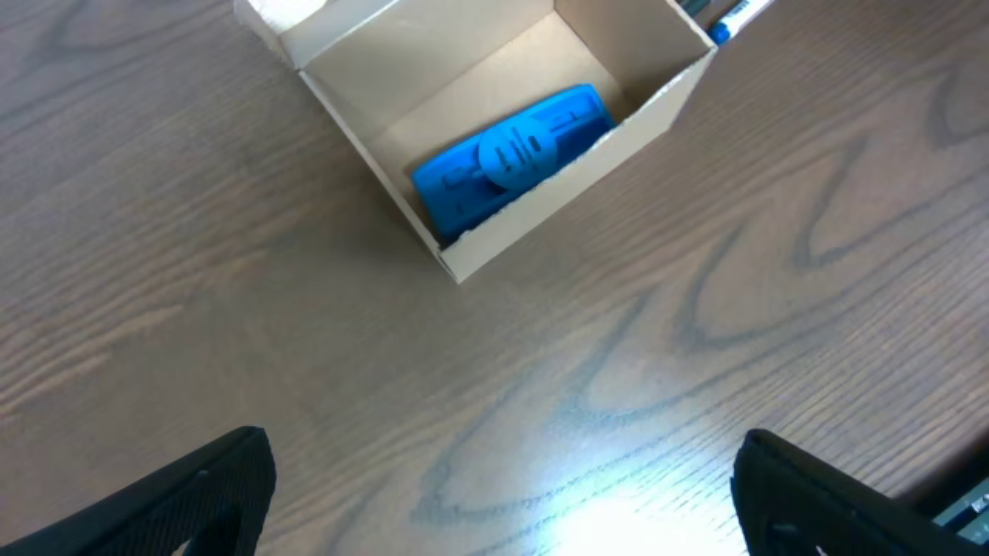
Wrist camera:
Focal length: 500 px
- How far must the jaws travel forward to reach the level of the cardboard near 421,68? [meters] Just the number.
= 0.306
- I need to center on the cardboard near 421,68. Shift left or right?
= left
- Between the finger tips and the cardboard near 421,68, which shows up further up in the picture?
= the cardboard near 421,68
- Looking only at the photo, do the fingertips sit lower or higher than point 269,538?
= higher
